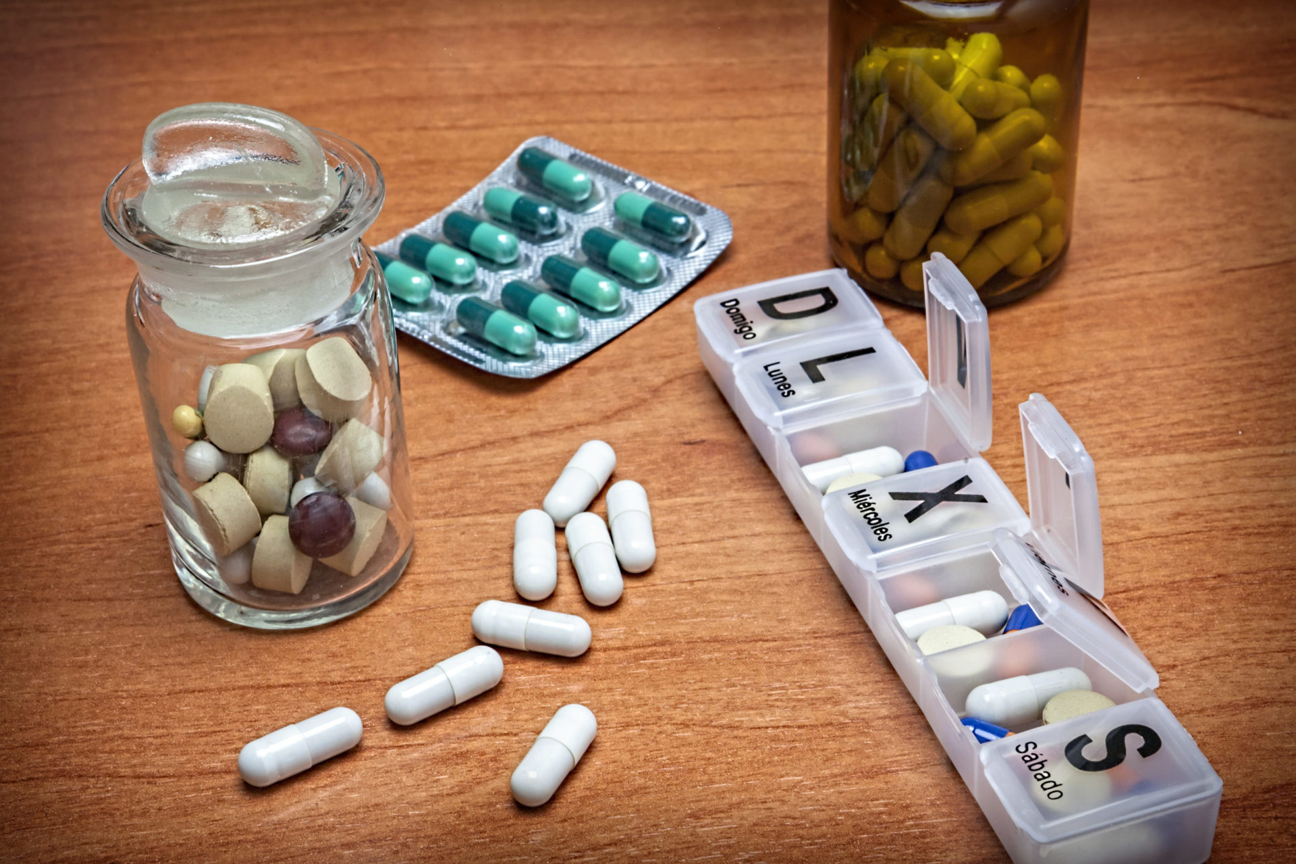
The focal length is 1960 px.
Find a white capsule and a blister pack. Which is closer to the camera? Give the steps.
White capsule: pixel (1022, 696), depth ~ 30.3 cm
Blister pack: pixel (546, 260), depth ~ 40.7 cm
Compare the depths: 30.3 < 40.7
Closer: white capsule
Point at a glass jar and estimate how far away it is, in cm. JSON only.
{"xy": [264, 364], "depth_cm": 31.2}
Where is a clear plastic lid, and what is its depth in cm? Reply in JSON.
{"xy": [1063, 494], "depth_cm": 31.0}
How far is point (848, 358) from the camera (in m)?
0.366
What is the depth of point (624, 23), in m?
0.495
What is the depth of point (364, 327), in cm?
32.2
